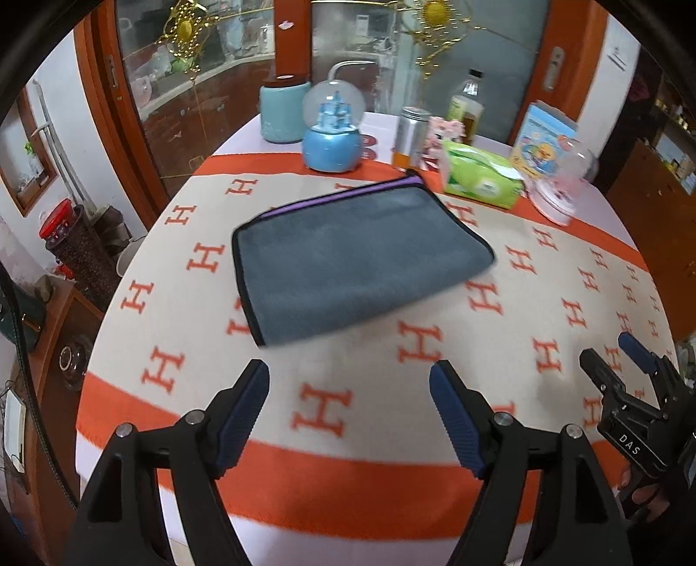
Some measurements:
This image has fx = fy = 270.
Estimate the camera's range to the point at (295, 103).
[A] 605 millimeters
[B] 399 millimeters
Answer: B
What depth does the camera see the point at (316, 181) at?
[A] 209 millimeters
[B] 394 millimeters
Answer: B
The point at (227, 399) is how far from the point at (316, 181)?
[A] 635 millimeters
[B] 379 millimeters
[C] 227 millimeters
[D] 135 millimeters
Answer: B
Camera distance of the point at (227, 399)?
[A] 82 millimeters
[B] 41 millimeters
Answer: A
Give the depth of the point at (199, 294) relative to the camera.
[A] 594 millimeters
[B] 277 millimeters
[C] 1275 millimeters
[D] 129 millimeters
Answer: B
